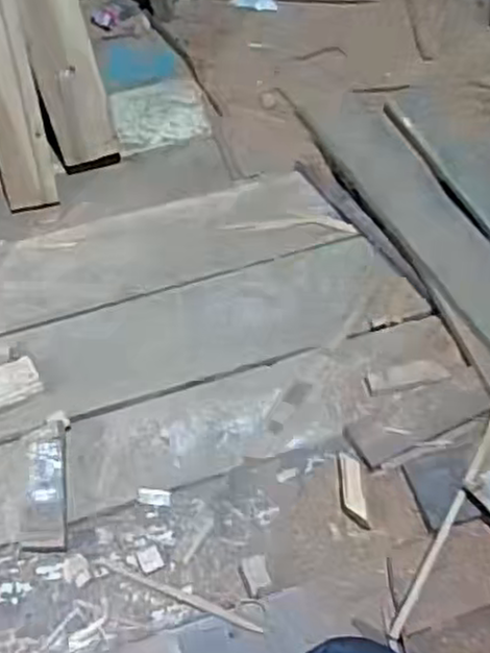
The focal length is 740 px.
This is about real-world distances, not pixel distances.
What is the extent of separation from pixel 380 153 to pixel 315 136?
5.12 inches

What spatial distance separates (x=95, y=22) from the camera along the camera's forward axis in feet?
5.09

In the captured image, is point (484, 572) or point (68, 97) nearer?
point (484, 572)

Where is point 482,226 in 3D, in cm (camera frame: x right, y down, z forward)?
(36.8, -15.2, 118.9)

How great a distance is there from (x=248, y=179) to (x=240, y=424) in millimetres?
512

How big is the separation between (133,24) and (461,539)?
1191 millimetres

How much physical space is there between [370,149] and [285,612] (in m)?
0.84

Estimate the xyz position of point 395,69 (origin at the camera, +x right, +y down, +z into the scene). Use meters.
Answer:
(0.288, -0.489, 1.496)

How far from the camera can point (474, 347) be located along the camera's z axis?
108.5cm

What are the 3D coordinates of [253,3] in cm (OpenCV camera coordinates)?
(1.7, -66.5, 161.7)

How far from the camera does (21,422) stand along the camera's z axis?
1.03 m

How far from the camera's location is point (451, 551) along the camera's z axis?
91.9 cm

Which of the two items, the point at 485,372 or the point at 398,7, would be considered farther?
the point at 398,7

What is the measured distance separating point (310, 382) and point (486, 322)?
266 millimetres

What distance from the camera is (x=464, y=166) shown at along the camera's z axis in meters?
1.31

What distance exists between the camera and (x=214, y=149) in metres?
1.40

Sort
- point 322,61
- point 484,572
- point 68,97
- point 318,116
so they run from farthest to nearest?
point 322,61, point 318,116, point 68,97, point 484,572

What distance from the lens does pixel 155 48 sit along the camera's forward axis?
60.44 inches

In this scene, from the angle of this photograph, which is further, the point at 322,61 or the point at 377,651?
the point at 322,61

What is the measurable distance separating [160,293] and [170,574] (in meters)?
0.45

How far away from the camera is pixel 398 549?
92.2 centimetres

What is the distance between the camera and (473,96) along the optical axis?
4.624 ft

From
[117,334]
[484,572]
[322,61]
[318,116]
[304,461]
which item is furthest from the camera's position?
[322,61]
